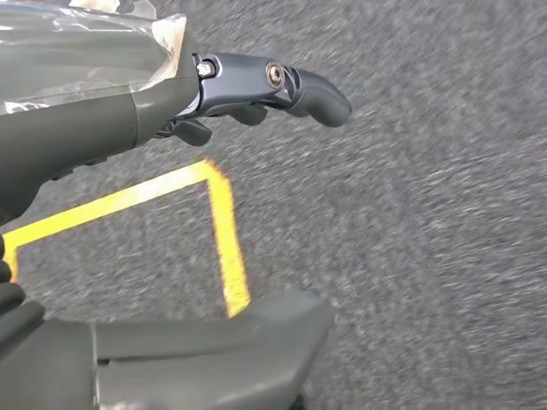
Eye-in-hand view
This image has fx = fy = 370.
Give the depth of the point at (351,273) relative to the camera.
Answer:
0.401 m.
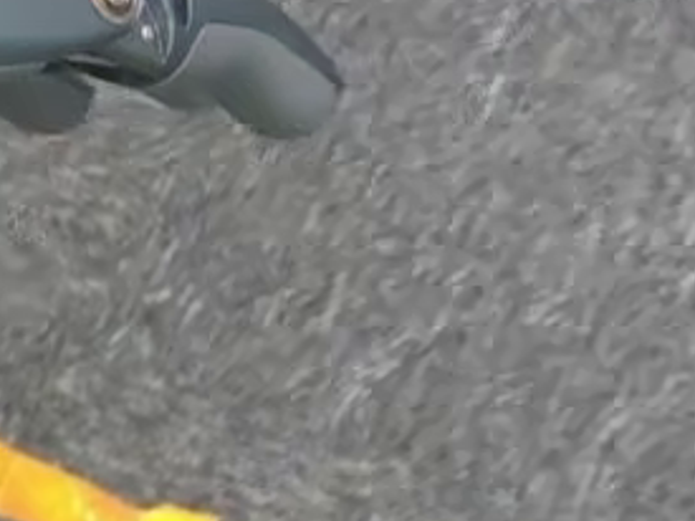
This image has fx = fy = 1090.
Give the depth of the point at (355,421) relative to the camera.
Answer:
0.385 m.
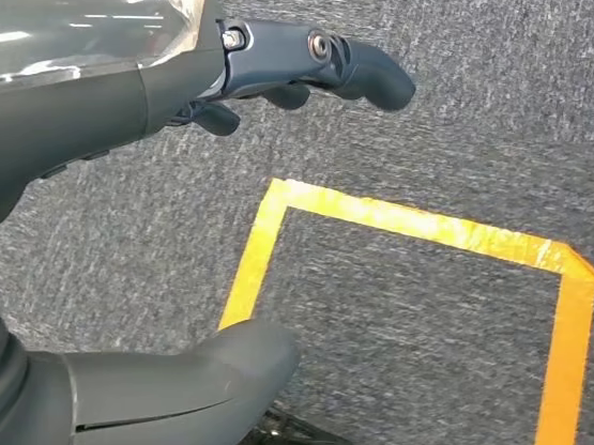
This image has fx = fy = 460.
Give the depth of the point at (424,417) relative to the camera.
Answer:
0.383 m.
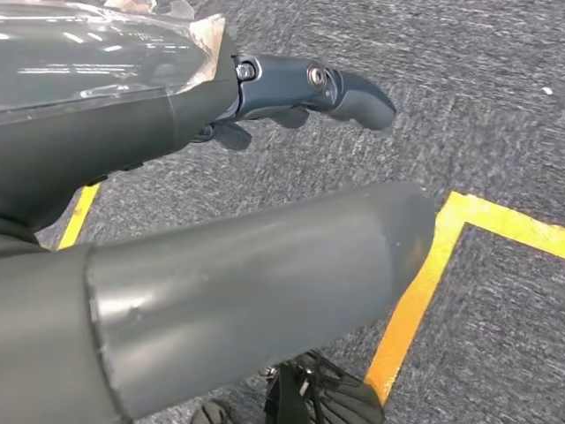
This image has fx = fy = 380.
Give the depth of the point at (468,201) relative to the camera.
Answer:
0.365 m.
